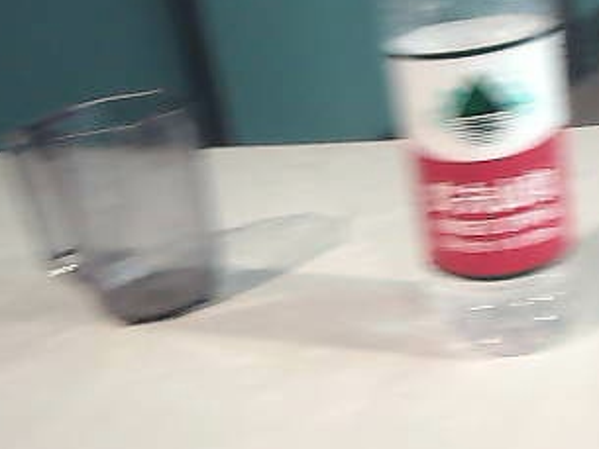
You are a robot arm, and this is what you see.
I want to know how far the bottle at column 480, row 73 is from the point at column 295, row 369.
(a) 4.9 cm
(b) 26.7 cm
(c) 8.6 cm
(d) 15.2 cm
(d)
Tell me whether the point at column 2, row 4 is closer to the camera than the point at column 179, row 48.
(a) Yes
(b) No
(a)
For the point at column 156, row 85 and the bottle at column 480, row 73, whose distance to the camera is larger?
(a) the point at column 156, row 85
(b) the bottle at column 480, row 73
(a)
The point at column 293, row 126: less than 200 cm from camera?
(a) Yes
(b) No
(b)
Less than 60 cm between the lens and the point at column 511, row 387?
(a) No
(b) Yes
(b)
How far is the point at column 295, row 369 from where the picture was taken?
(a) 38.7 cm
(b) 80.6 cm
(c) 18.6 cm
(a)
Could you check if the point at column 348, row 234 is closer to the camera than 30 cm?
(a) No
(b) Yes
(a)
How far is the point at column 348, row 234 to the point at column 179, row 48?
(a) 175.9 cm
(b) 375.1 cm
(a)
